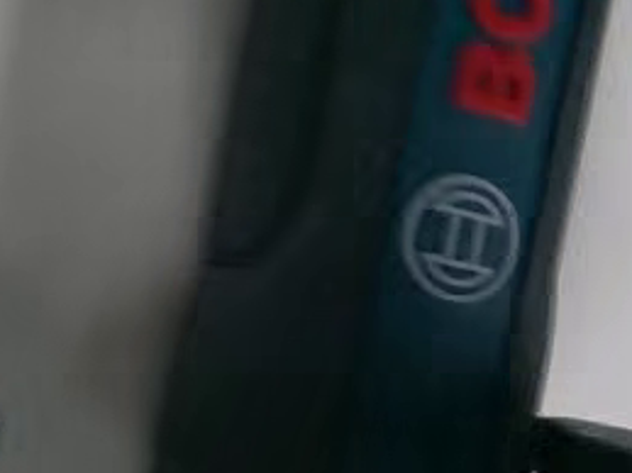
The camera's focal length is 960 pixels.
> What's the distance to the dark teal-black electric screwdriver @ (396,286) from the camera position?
8.9 cm
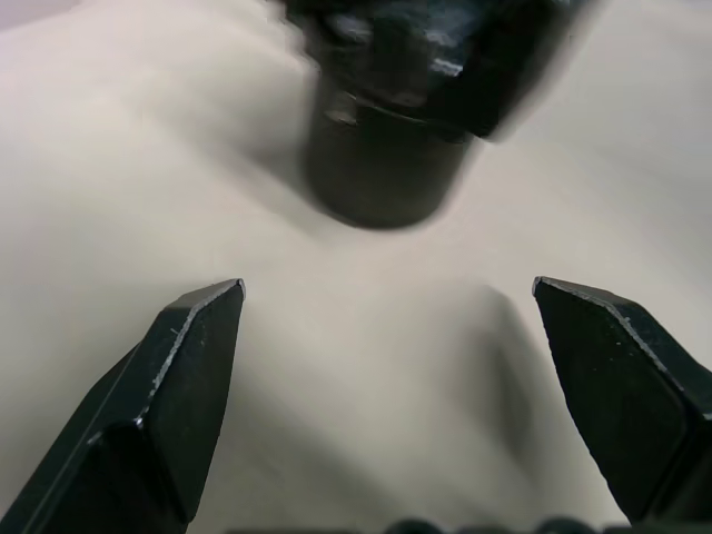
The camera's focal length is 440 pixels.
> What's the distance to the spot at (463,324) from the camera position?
11.2 cm
